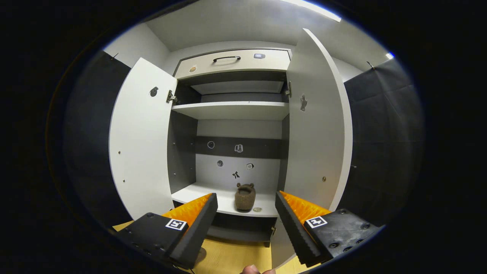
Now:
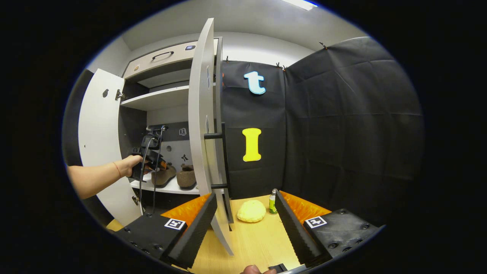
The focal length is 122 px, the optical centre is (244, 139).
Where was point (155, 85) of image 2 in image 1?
[209, 93]
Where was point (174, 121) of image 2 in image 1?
[230, 136]
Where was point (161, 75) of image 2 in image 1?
[222, 83]
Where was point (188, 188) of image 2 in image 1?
[246, 211]
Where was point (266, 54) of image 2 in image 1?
hidden
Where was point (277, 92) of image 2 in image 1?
hidden
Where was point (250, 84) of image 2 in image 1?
hidden
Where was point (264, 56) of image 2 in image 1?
hidden
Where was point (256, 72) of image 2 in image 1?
hidden
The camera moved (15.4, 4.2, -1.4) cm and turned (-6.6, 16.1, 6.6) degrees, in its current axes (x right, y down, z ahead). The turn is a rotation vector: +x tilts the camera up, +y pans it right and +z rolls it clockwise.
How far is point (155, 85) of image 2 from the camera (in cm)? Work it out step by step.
Match in image 1: (209, 93)
Lens distortion: too large to triangulate
Depth ≈ 54.3 cm
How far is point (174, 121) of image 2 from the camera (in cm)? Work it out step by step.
Match in image 1: (230, 136)
Lens distortion: too large to triangulate
Depth ≈ 64.7 cm
